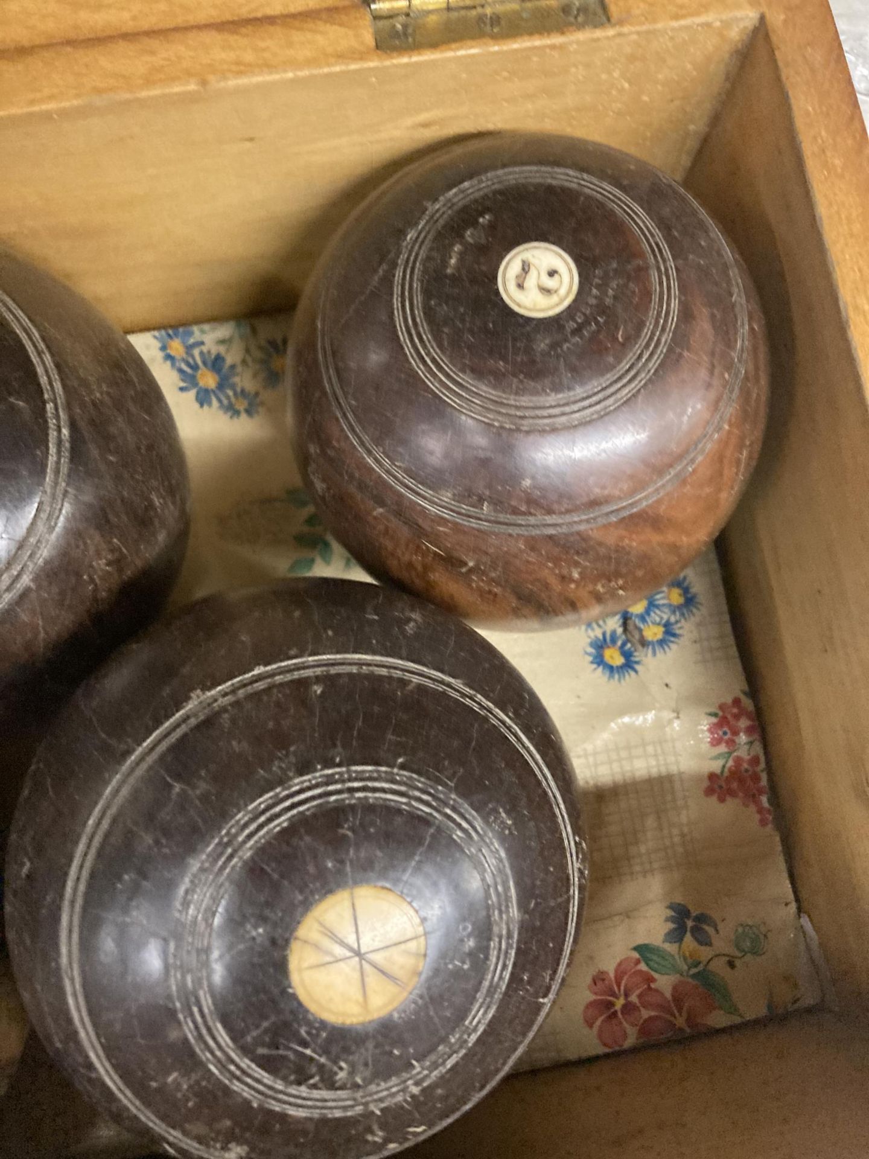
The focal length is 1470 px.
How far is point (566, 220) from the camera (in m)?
0.363
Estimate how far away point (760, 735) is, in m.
0.458
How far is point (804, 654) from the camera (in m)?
0.425
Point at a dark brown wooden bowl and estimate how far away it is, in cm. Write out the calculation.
Position in the image: (528, 380)
Opposite edges: (466, 613), (591, 144)
Span in the image = √((591 − 466)² + (613 − 144)²) = 485 px
Actual span ≈ 12.2 cm
Distance from the camera = focal length × actual span / span in the image = 1470 × 12.2 / 485 = 37.0 cm
